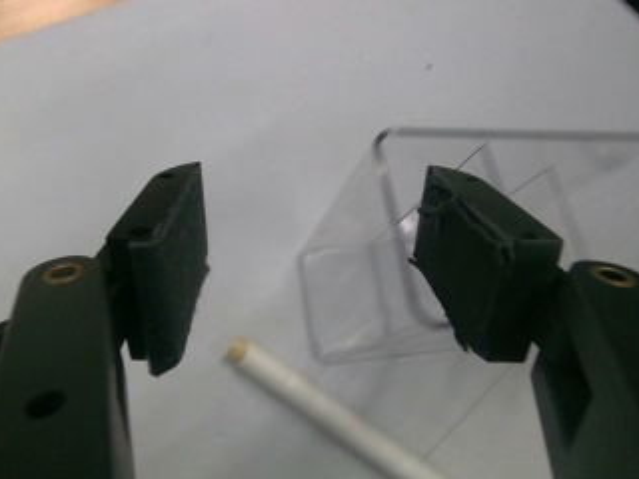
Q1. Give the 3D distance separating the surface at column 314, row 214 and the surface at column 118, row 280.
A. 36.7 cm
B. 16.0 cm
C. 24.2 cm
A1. B. 16.0 cm

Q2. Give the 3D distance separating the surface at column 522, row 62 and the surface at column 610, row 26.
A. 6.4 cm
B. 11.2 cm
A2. B. 11.2 cm

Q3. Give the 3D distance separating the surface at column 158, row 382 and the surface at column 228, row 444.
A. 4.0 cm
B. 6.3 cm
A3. A. 4.0 cm

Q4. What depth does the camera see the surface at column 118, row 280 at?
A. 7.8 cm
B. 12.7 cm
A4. A. 7.8 cm

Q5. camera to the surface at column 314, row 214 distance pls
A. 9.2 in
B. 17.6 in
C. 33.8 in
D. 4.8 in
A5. A. 9.2 in

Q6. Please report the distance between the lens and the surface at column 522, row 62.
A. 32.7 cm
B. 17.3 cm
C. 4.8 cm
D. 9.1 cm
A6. A. 32.7 cm

